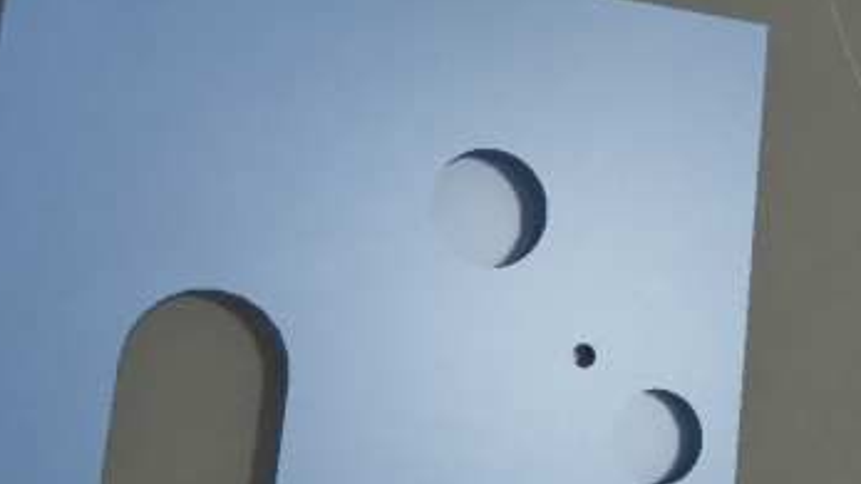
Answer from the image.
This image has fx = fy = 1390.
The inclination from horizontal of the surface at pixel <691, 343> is 0°.
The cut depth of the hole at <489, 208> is 9 millimetres.
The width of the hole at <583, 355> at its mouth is 5 millimetres.
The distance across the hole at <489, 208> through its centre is 22 millimetres.
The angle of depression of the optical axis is 77°.
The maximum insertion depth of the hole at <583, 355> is 6 millimetres.
